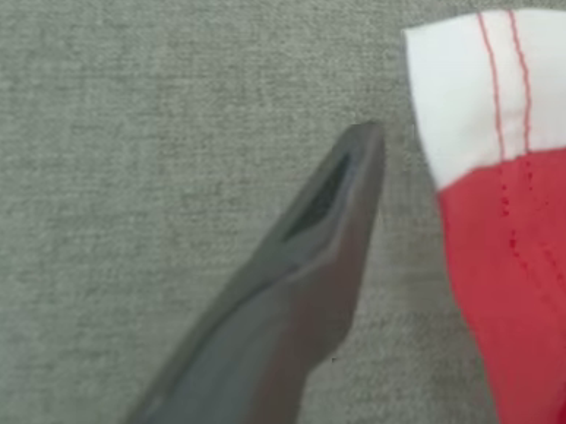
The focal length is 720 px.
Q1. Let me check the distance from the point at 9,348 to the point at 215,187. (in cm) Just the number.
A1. 3.7

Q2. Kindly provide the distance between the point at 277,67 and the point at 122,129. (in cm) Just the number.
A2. 2.8

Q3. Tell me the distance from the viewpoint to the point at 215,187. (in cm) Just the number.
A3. 13.5

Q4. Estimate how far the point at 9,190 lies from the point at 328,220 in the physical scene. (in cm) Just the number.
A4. 6.8

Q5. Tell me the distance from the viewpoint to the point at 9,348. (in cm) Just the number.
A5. 12.9

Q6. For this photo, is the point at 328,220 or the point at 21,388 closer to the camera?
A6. point at 328,220

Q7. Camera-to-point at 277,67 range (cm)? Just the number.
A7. 14.2

